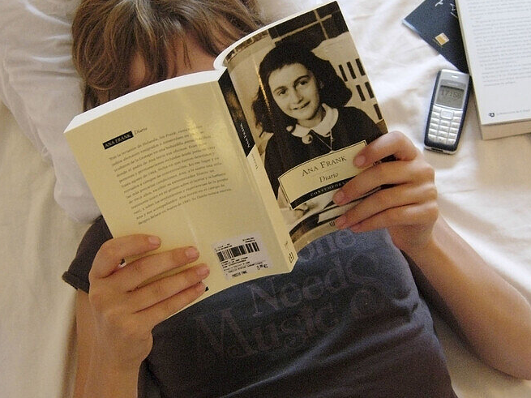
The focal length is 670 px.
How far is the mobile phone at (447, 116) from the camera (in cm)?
109.1
